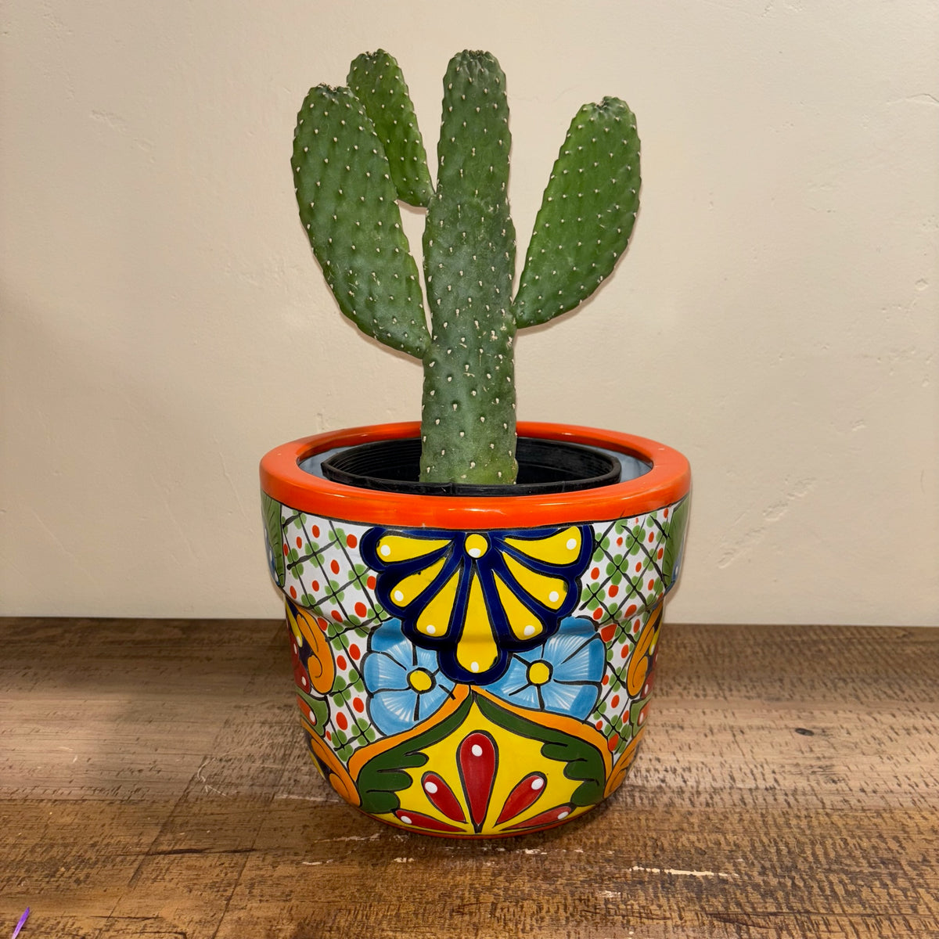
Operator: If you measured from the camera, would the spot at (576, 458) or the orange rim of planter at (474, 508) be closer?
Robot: the orange rim of planter at (474, 508)
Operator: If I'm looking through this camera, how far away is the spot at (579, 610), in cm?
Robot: about 92.2 cm
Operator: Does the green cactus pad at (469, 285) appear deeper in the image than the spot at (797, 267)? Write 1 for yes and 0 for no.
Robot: 0
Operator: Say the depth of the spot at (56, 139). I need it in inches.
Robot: about 51.1 in
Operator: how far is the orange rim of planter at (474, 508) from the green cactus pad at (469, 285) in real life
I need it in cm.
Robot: about 18.2 cm
